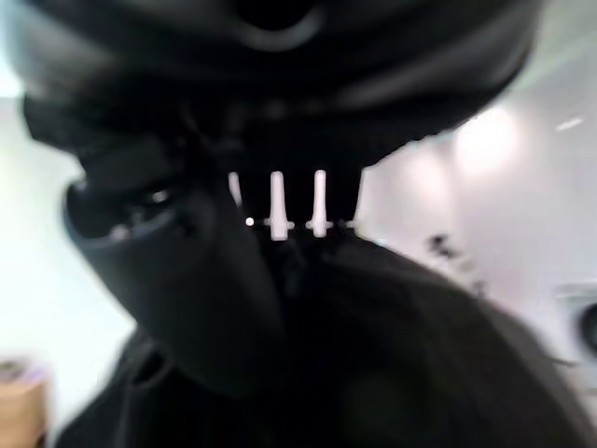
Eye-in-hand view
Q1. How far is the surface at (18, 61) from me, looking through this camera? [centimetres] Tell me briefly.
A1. From where the picture was taken, the surface at (18, 61) is about 5.0 cm away.

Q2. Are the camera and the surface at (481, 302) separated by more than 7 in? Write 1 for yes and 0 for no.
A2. 0

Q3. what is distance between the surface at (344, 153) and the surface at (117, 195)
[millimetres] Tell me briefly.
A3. From the surface at (344, 153) to the surface at (117, 195) it is 51 mm.

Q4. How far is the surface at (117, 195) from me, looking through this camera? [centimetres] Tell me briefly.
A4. In this image, the depth of the surface at (117, 195) is roughly 5.8 cm.

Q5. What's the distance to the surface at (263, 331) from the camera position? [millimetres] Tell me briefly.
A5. The surface at (263, 331) appears at a camera distance of 73 mm.

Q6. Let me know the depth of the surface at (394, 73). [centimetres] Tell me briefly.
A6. The surface at (394, 73) lies at roughly 5.6 cm from the camera.

